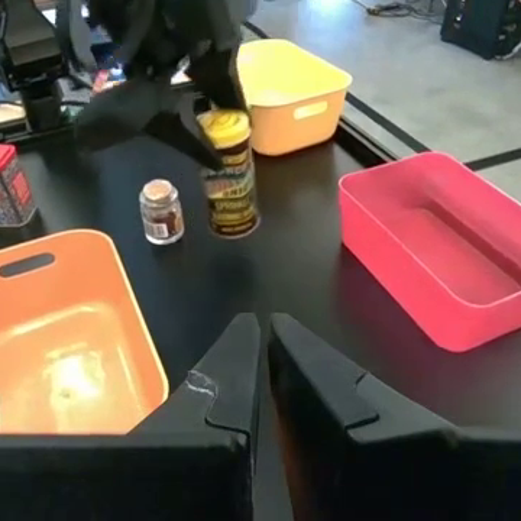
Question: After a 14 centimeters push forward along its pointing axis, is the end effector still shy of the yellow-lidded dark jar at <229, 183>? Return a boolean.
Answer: true

